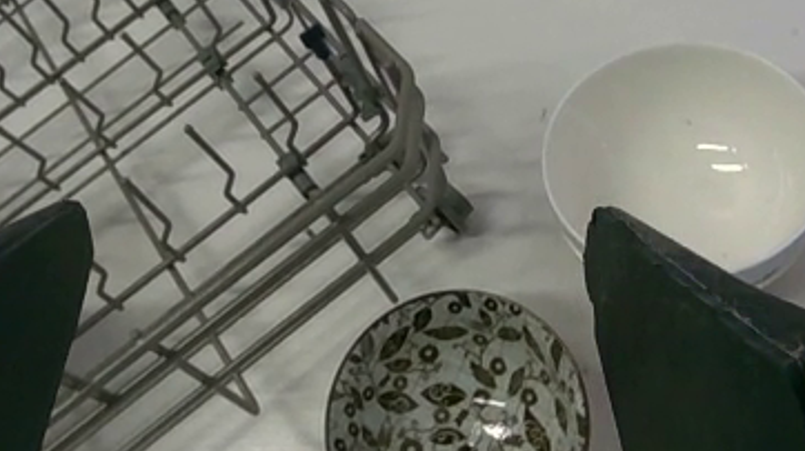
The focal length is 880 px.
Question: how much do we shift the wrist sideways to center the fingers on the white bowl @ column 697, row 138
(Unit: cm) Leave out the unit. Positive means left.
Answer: -16.1

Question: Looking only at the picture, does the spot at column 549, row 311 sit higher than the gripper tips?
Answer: no

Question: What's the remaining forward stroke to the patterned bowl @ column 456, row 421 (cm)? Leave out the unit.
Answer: 7.8

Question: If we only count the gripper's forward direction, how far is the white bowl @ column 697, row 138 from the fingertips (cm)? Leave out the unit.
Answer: 17.6

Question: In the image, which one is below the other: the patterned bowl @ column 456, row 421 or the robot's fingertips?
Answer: the patterned bowl @ column 456, row 421

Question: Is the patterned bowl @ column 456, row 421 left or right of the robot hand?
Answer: right

